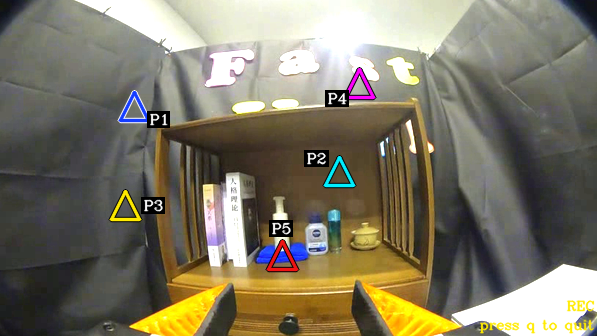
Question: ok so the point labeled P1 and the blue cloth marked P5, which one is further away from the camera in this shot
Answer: the point labeled P1

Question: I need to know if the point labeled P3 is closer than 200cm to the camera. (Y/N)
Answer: Y

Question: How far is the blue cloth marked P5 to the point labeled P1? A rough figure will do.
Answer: about 115cm

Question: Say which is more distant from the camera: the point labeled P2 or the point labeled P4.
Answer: the point labeled P4

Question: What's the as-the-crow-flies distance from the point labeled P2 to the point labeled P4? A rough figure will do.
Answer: about 89cm

